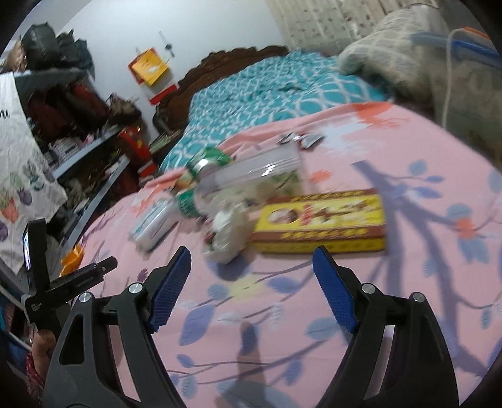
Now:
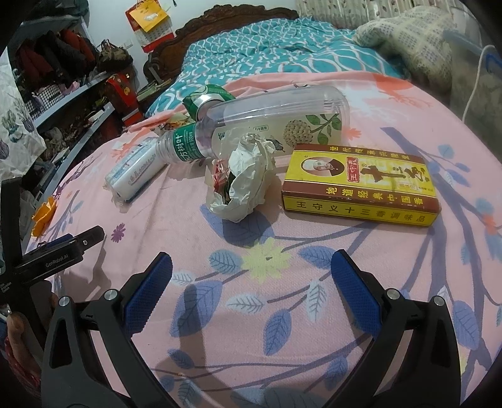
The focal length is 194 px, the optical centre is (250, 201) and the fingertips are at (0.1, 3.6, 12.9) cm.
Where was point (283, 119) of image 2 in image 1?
[254, 183]
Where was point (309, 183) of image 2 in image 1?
[269, 232]
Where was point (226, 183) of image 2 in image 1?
[212, 237]
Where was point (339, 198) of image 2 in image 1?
[293, 240]
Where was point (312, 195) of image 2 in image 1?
[273, 240]
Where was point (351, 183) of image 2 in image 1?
[303, 226]
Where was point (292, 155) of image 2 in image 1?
[263, 209]
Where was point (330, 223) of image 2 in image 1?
[293, 259]
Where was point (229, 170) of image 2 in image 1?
[214, 228]
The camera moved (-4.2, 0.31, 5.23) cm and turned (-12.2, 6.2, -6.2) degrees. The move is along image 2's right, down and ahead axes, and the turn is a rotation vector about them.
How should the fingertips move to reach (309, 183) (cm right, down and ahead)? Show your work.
In image 1: (269, 232)
Lens distortion: small
Corrected for the turn = (269, 232) rotated by (12.2, -6.2, 6.2) degrees = (247, 191)
Disparity in x = 247 − 309 = -62 px
Pixels from centre = 247 − 250 = -3 px
Depth = (focal length × move right − pixels from centre × move ahead) / disparity = (194 × (-4.2) − (-3) × 5.23) / (-62) = (-814.8 − (-15.69)) / (-62) = -799.11 / (-62) = 12.9 cm
Right of the camera = (x − centre x) × depth / focal length = (309 − 250) × 12.9 / 194 = 3.9 cm
Down from the camera = (y − centre y) × depth / focal length = (183 − 201) × 12.9 / 194 = -1.2 cm
From the fingertips = (right, down, depth) − fingertips = (3.9, -1.2, 12.9) − (0.1, 3.6, 12.9) = (3.8, -4.8, 0.0) cm
Between the fingers? no
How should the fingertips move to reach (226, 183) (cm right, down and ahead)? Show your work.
In image 1: (212, 237)
Lens distortion: small
Corrected for the turn = (212, 237) rotated by (12.2, -6.2, 6.2) degrees = (189, 190)
Disparity in x = 189 − 226 = -37 px
Pixels from centre = 189 − 250 = -61 px
Depth = (focal length × move right − pixels from centre × move ahead) / disparity = (194 × (-4.2) − (-61) × 5.23) / (-37) = (-814.8 − (-319.03)) / (-37) = -495.77 / (-37) = 13.4 cm
Right of the camera = (x − centre x) × depth / focal length = (226 − 250) × 13.4 / 194 = -1.7 cm
Down from the camera = (y − centre y) × depth / focal length = (183 − 201) × 13.4 / 194 = -1.2 cm
From the fingertips = (right, down, depth) − fingertips = (-1.7, -1.2, 13.4) − (0.1, 3.6, 12.9) = (-1.8, -4.8, 0.5) cm
Between the fingers? no
